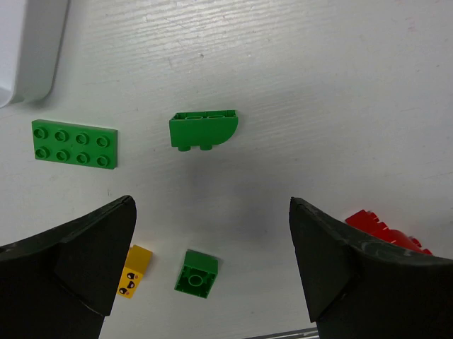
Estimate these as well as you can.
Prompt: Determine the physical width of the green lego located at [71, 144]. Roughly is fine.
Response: approx. 3 cm

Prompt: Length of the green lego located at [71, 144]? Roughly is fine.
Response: approx. 7 cm

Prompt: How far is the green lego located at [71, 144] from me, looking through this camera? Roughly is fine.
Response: approx. 23 cm

